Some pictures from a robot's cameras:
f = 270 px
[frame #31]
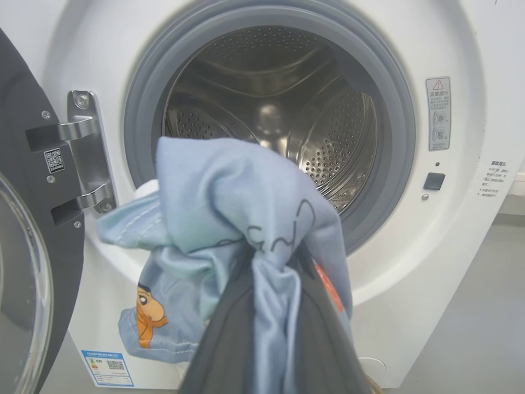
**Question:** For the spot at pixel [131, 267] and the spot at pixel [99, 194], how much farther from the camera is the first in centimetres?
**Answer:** 5.9

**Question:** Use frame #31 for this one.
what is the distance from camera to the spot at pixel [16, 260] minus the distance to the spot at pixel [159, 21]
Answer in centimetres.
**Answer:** -6.6

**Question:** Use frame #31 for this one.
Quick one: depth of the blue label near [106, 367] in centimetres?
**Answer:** 45.1

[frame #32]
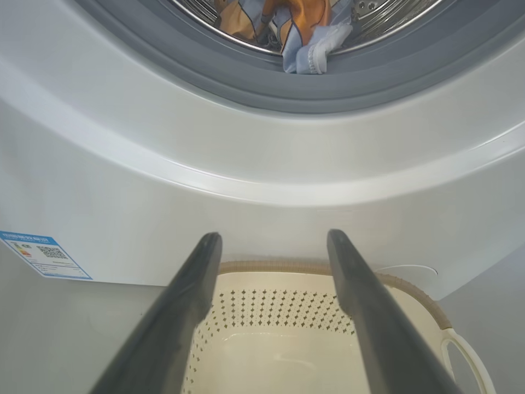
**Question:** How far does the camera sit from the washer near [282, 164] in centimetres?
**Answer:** 22.4

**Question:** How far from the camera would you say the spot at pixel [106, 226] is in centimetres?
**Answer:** 27.0

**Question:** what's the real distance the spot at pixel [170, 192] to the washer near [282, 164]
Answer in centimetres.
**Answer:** 9.6

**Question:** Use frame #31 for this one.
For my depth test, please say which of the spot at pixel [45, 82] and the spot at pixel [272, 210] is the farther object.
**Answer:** spot at pixel [45, 82]

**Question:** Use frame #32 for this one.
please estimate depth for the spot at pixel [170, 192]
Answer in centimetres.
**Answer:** 23.0

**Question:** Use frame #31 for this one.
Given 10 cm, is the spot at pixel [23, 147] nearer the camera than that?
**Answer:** No

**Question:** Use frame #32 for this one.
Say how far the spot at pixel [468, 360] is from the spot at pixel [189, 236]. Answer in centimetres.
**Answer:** 29.3

